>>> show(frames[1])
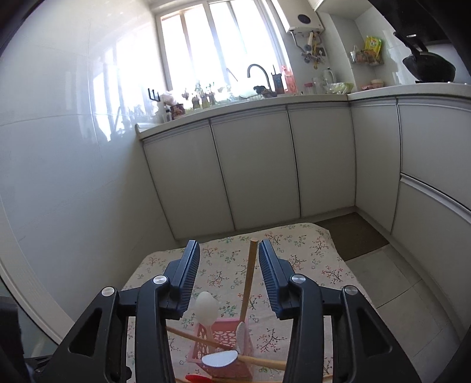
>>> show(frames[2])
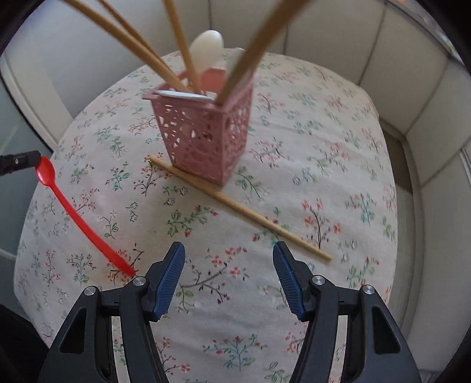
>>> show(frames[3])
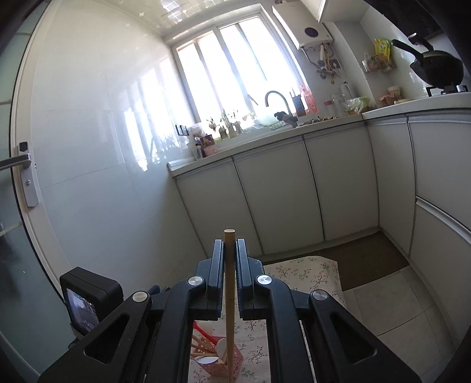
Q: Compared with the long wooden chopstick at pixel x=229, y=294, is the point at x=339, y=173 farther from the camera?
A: yes
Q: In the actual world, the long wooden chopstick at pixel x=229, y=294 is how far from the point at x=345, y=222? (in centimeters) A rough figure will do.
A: About 108 centimetres.
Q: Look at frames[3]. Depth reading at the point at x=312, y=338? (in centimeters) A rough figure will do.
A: I'd say 5 centimetres.
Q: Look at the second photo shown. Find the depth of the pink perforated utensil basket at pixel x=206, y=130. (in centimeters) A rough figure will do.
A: Close to 13 centimetres.
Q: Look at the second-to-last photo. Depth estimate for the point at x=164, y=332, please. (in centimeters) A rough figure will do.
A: I'd say 13 centimetres.
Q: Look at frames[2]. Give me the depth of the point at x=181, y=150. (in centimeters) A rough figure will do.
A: It's 17 centimetres away.
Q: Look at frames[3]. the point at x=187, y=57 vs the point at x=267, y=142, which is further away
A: the point at x=187, y=57
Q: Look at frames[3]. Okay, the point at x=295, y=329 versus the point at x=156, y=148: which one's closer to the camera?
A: The point at x=295, y=329 is closer.
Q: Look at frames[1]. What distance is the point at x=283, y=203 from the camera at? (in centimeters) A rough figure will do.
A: I'd say 101 centimetres.
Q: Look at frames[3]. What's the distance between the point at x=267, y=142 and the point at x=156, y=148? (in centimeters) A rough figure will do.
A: approx 66 centimetres
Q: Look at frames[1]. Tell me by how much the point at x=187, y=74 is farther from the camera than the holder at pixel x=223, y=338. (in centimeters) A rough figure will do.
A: Around 112 centimetres, I think.
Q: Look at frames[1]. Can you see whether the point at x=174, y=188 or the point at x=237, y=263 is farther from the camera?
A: Farther: the point at x=174, y=188
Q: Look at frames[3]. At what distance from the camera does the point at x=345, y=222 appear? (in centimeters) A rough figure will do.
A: 93 centimetres, roughly.
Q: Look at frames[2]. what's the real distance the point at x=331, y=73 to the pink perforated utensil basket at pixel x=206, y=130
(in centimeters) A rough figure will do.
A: Approximately 44 centimetres.
